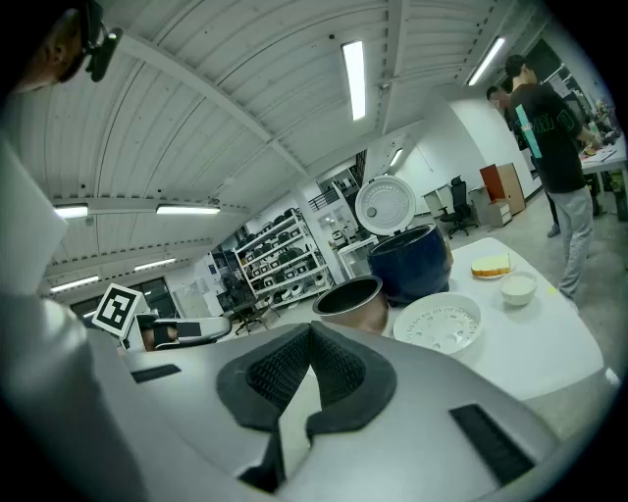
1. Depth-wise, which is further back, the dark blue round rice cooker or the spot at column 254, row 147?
The spot at column 254, row 147.
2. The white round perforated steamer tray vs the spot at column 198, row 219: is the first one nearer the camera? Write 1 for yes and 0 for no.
1
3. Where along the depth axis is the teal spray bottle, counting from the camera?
Not in the image.
